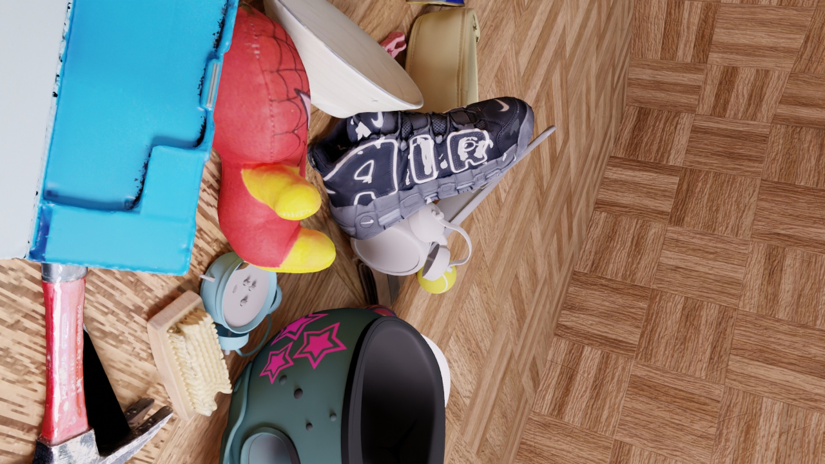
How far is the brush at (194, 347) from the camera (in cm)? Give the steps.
Edges: (174, 300), (208, 415)
Actual size parallel to the image plane ≈ 10.5 cm
Apparent size = √((208 - 174)² + (415 - 300)²) = 120 px
Focal length ≈ 590 px
Distance = focal length · actual size / apparent size = 590 · 10.5 / 120 = 51.6 cm
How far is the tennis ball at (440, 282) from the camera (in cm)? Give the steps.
Edges: (416, 279), (456, 275)
Actual size parallel to the image plane ≈ 6.6 cm
Apparent size = √((456 - 416)² + (279 - 275)²) = 40 px
Distance = focal length · actual size / apparent size = 590 · 6.6 / 40 = 97.3 cm
